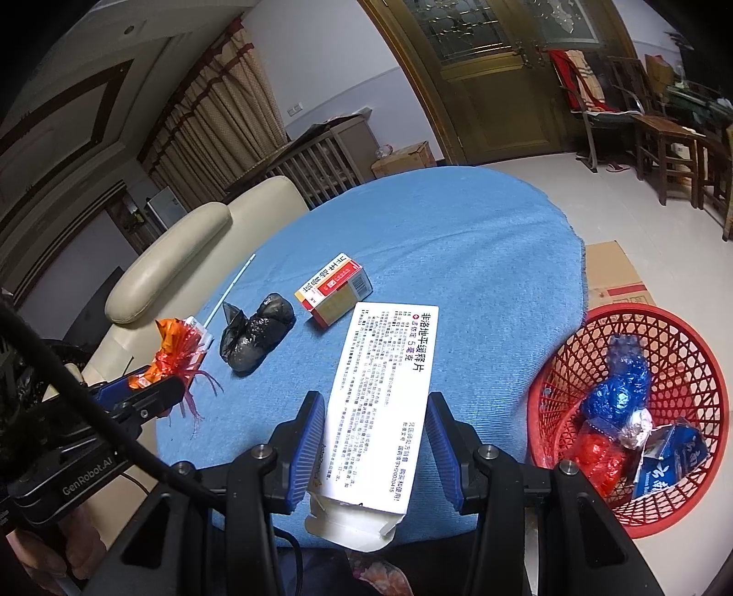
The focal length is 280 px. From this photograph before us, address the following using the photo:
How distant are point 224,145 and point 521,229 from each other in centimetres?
368.1

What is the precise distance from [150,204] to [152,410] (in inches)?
184.80

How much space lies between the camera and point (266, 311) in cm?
36.5

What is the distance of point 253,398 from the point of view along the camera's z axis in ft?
1.067

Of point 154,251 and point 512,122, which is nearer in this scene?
point 154,251

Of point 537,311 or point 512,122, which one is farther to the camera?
point 512,122

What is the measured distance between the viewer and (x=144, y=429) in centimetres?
55.2

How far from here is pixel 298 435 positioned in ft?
0.290

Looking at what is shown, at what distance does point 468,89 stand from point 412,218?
7.560ft

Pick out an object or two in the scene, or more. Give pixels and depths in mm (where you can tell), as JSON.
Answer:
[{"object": "blue packet", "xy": [673, 462]}, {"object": "flat cardboard sheet", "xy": [614, 270]}, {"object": "red basket", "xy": [687, 348]}, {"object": "long white box", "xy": [385, 394], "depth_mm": 119}]

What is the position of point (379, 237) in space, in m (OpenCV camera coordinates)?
(0.015, -0.147, 0.472)

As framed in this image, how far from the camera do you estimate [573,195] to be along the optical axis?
1.291 metres

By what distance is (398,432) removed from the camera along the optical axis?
109 mm

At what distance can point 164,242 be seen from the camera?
2.122ft

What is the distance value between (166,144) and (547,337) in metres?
4.684

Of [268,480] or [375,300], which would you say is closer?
[268,480]

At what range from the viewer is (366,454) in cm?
10.7

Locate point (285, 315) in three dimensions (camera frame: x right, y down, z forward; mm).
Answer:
(-118, -9, 378)
